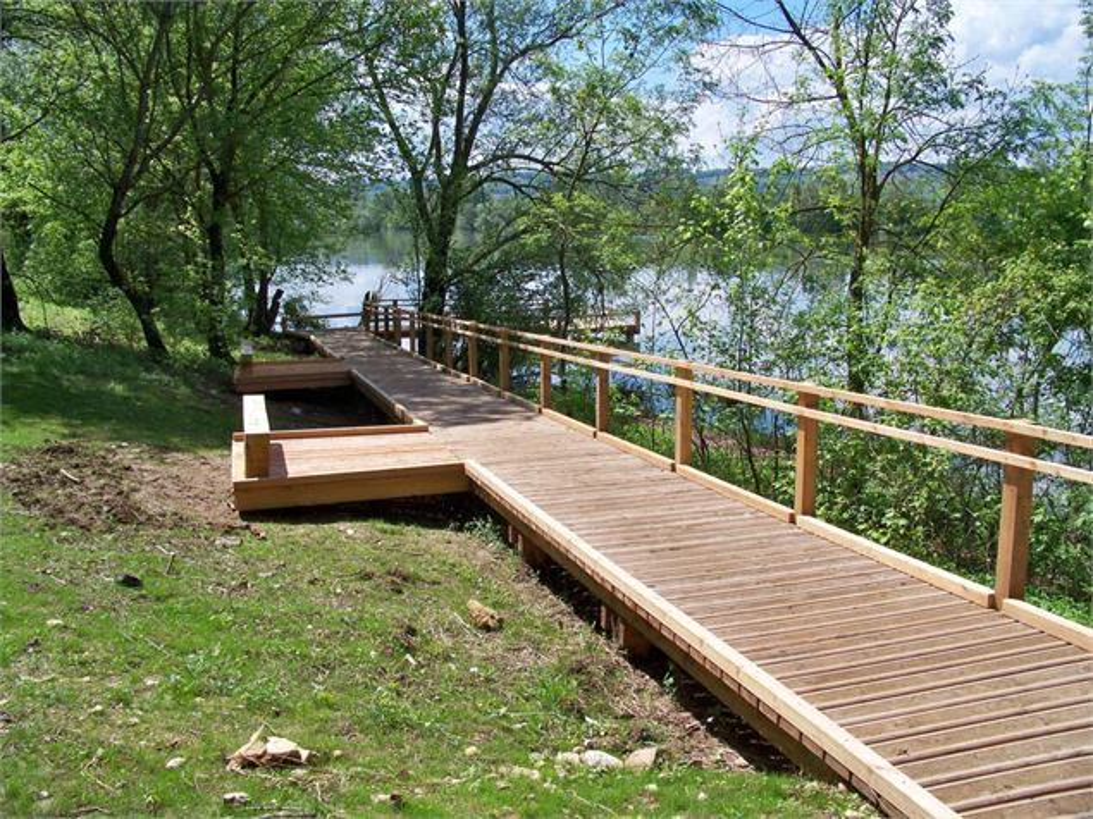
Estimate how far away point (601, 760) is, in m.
4.004
